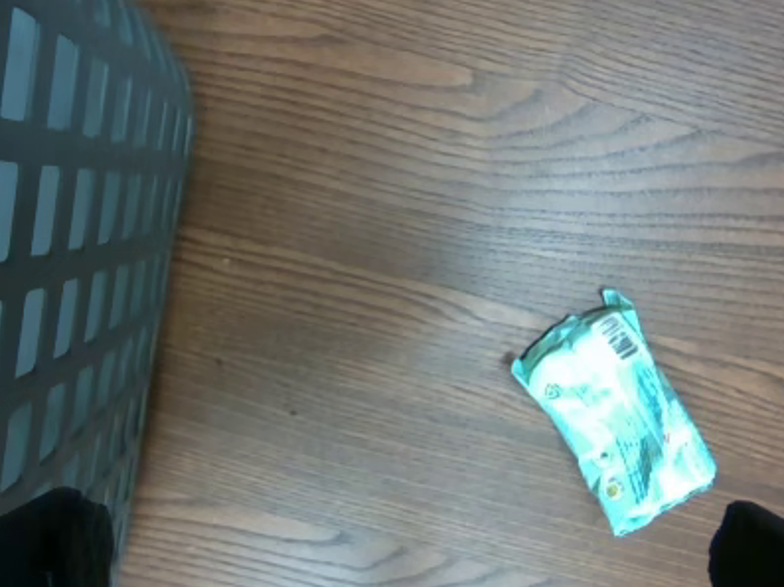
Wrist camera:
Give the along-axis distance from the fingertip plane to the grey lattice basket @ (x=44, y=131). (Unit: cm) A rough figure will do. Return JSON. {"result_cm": 10}
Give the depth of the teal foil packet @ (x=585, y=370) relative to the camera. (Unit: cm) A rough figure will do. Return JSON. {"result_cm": 36}
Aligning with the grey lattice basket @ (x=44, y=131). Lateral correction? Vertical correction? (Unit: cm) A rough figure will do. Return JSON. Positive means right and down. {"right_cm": -10, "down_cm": -4}
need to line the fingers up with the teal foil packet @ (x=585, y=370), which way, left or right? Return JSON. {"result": "right"}
